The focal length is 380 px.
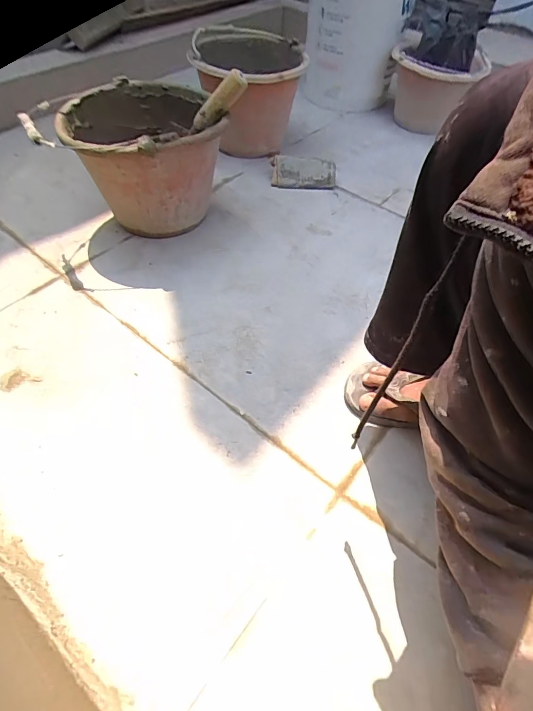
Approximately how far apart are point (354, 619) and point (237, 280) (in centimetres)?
53.0

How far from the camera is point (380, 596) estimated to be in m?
0.422

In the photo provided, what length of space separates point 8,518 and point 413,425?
51.9cm

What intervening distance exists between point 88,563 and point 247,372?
311 mm

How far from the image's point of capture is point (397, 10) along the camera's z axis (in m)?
1.146

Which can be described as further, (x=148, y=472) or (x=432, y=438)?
(x=148, y=472)

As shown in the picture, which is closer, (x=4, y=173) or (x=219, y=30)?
(x=4, y=173)

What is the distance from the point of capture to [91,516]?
46.2 centimetres

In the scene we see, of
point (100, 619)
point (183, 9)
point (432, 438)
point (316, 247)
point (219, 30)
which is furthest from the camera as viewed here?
point (183, 9)

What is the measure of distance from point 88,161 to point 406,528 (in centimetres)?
71.5

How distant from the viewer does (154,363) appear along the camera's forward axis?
58.3 cm

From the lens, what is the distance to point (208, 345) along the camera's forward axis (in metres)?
0.611

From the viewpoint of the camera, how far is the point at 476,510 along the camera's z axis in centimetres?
27.5

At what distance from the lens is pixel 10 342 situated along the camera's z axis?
1.961ft

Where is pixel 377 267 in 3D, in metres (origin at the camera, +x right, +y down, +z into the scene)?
(0.212, -0.169, 0.735)

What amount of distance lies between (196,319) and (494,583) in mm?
513

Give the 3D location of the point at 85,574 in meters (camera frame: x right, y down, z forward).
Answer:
(-0.200, 0.242, 0.425)

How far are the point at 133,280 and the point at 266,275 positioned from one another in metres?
0.239

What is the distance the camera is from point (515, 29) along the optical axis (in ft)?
4.413

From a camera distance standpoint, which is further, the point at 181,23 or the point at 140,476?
the point at 181,23

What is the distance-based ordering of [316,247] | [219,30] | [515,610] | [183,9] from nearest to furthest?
[515,610] → [316,247] → [219,30] → [183,9]

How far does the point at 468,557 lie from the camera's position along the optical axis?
0.929 ft

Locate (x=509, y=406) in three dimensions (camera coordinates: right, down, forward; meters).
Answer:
(0.152, 0.032, 0.240)
